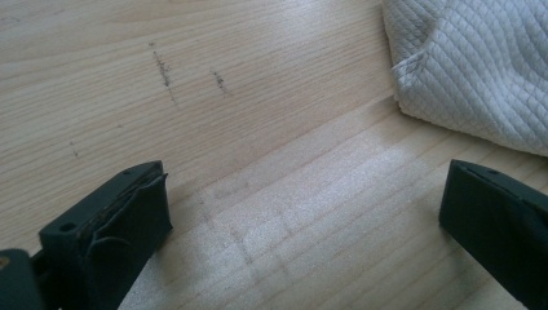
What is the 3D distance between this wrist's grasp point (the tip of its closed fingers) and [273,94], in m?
0.036

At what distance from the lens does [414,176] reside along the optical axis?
0.104 m

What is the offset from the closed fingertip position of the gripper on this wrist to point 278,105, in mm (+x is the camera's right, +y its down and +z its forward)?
(-8, -29, 6)

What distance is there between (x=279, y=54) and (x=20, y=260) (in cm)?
11.6

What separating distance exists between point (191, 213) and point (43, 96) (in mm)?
90

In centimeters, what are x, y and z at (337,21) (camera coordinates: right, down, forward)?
(3.2, -6.8, 14.2)

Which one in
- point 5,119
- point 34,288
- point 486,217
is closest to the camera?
point 34,288

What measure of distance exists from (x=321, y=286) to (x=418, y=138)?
0.223ft

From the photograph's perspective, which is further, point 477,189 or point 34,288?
point 477,189

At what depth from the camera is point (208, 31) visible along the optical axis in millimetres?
140

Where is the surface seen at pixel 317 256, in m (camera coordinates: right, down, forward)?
(0.014, 0.033, 0.092)

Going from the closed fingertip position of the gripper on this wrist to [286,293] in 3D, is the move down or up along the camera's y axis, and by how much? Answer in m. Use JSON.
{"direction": "down", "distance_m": 0.036}

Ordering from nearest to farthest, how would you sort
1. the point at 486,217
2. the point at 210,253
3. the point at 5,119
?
the point at 486,217 < the point at 210,253 < the point at 5,119

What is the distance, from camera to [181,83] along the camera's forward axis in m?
0.125

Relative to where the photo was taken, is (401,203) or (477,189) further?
(401,203)

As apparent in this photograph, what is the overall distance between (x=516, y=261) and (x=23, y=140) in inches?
6.58

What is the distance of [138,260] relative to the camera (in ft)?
0.232

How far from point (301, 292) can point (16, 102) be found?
142mm

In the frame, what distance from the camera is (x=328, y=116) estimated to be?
0.116 m

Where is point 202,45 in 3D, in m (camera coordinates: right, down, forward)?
(-0.035, -0.053, 0.135)

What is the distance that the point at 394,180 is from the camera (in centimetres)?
10.4

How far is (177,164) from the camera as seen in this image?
10.8 cm

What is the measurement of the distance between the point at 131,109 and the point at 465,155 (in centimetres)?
13.7

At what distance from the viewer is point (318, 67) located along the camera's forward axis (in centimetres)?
12.8

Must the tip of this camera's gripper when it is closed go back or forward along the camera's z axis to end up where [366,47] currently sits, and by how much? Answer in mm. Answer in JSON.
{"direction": "forward", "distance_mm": 20}

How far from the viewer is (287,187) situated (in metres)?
0.103
